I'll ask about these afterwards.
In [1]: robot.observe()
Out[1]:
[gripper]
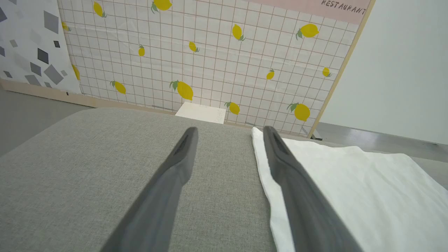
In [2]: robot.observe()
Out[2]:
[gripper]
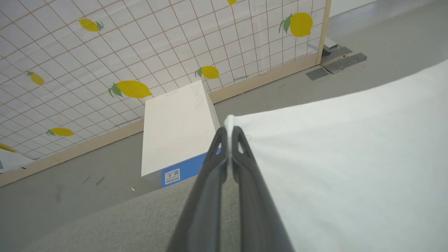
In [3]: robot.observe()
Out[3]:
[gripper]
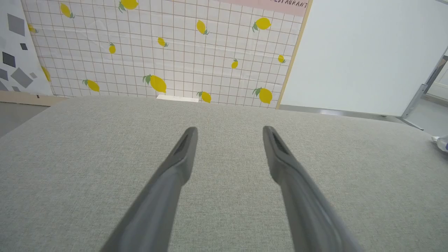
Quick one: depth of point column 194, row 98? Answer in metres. 0.974 m
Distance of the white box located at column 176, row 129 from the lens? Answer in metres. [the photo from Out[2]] 0.516 m
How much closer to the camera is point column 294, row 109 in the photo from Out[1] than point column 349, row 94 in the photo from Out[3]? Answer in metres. 0.363 m
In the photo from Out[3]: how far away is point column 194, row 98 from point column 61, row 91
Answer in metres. 0.742 m
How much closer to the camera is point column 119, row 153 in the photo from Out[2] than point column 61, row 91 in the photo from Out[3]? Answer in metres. 0.197 m
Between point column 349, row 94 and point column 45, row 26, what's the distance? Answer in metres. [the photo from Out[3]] 1.821 m
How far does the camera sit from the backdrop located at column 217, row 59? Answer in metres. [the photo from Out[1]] 0.772 m
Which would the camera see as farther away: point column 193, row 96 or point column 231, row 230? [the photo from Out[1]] point column 193, row 96
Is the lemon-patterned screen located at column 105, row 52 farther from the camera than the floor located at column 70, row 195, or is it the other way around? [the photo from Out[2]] the floor
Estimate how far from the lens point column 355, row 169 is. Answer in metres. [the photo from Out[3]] 0.289 m
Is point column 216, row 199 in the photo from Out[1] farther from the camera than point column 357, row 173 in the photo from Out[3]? no
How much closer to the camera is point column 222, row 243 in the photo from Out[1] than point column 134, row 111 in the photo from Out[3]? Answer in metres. 0.202 m
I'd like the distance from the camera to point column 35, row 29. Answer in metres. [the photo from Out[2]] 0.384 m
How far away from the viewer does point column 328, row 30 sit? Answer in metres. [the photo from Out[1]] 0.673 m
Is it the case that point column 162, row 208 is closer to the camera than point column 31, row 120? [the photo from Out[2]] yes
